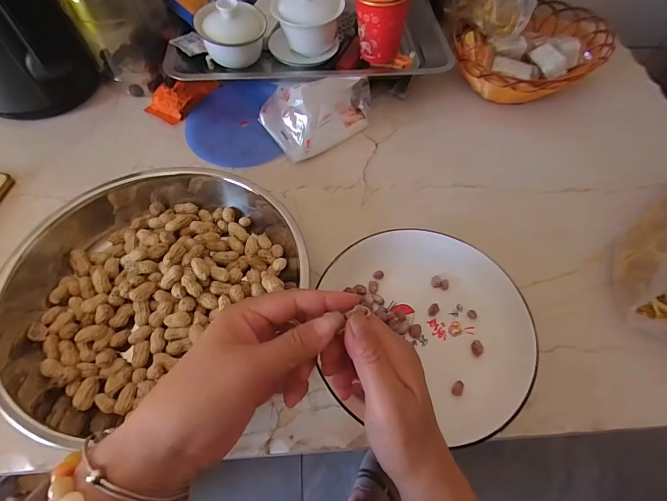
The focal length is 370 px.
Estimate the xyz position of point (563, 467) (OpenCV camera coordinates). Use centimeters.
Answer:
(46.9, 44.1, 73.4)

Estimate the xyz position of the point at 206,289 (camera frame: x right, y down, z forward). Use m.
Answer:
(-0.123, 0.038, 0.366)

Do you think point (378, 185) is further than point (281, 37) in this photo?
No

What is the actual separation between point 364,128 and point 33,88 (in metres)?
0.436

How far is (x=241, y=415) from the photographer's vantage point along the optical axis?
20.7 cm

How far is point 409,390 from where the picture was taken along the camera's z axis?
0.712ft

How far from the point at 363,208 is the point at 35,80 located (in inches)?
17.39

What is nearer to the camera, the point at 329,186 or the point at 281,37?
the point at 329,186

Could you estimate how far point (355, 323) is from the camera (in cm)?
22.9

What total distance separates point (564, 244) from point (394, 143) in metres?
0.252

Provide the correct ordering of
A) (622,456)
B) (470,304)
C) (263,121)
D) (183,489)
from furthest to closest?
1. (622,456)
2. (263,121)
3. (470,304)
4. (183,489)

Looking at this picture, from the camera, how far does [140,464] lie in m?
0.188

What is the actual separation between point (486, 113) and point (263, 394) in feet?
1.762

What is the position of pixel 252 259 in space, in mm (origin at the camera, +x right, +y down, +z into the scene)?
(-84, 10, 392)

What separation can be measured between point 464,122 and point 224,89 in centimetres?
36.1

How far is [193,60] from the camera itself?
520mm

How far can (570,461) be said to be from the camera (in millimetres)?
737

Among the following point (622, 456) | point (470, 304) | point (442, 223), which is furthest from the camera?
point (622, 456)

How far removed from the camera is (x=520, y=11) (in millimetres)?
538

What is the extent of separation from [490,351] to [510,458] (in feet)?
1.882

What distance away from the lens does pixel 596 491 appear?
709 mm

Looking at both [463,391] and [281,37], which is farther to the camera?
[281,37]

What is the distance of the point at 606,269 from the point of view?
1.286ft
